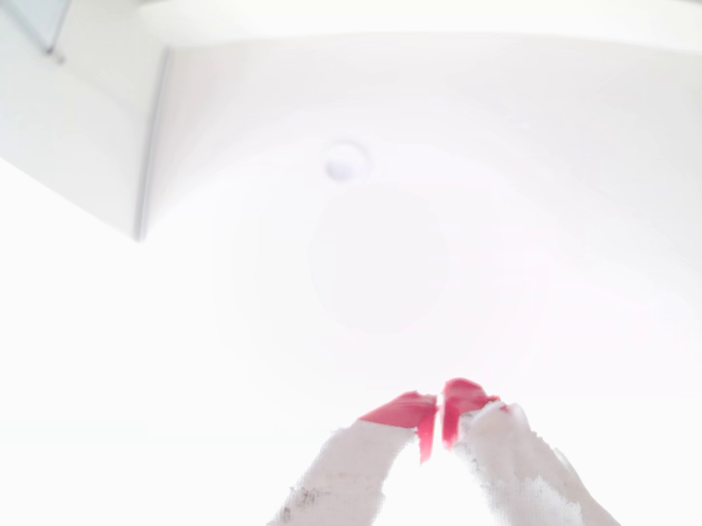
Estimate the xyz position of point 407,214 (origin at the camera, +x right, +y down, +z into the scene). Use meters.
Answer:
(0.029, -0.025, 0.311)

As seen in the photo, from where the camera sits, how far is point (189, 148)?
340 millimetres

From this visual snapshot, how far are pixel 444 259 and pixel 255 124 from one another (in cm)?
13.2

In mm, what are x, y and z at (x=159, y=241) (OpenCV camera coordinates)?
(-112, -13, 335)

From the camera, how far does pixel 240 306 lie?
319 millimetres

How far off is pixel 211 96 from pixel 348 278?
0.464 feet

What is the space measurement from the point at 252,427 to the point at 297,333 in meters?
0.057

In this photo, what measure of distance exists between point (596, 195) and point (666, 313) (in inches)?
2.93

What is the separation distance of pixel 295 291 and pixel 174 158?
0.368ft

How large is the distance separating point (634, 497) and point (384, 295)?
17.6 cm

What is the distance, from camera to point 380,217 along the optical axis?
12.34 inches

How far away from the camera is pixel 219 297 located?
1.056 feet

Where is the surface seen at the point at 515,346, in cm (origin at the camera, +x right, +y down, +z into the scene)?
(8.2, 4.2, 29.3)

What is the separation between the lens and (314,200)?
321 mm

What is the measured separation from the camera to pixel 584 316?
0.288 meters

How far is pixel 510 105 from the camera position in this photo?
0.312m

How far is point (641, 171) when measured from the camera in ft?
0.964

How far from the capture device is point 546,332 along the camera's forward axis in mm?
290
